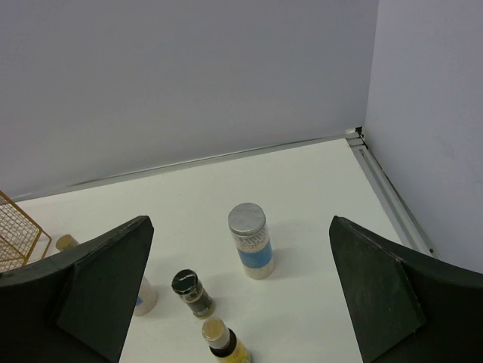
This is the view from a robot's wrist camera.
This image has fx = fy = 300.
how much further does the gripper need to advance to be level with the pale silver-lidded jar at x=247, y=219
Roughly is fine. approx. 17 cm
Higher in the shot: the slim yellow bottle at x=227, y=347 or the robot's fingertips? the robot's fingertips
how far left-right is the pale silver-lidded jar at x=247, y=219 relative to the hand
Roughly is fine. right 1 cm
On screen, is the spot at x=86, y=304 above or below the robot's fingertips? below
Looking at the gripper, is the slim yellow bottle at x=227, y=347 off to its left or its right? left
